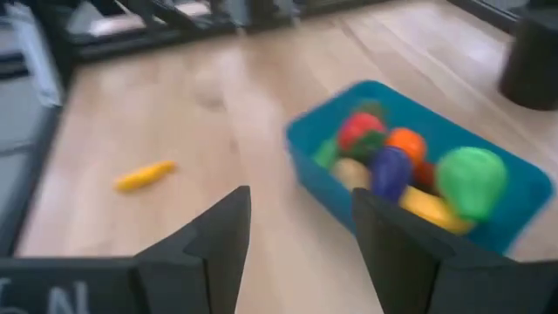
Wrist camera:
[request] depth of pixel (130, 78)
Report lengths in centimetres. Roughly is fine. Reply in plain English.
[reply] It's 49 centimetres away.
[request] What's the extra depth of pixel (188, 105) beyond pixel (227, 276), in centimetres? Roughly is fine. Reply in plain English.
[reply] Just about 36 centimetres.
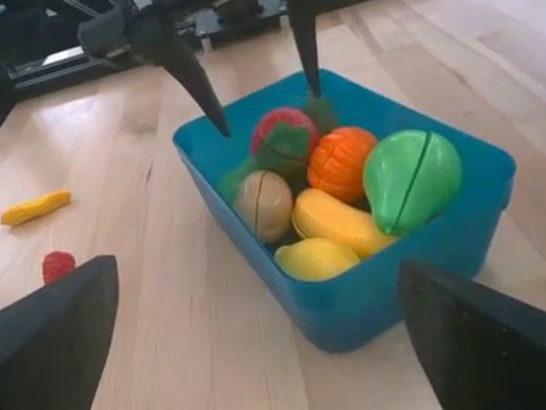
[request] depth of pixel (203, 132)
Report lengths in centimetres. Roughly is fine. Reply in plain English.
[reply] It's 35 centimetres away.
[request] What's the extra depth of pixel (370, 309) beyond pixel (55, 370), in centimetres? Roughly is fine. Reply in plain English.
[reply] Just about 16 centimetres.
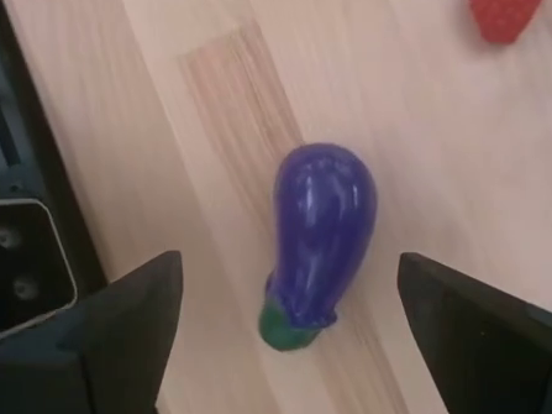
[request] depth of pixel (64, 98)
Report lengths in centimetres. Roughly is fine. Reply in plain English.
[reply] It's 17 centimetres away.
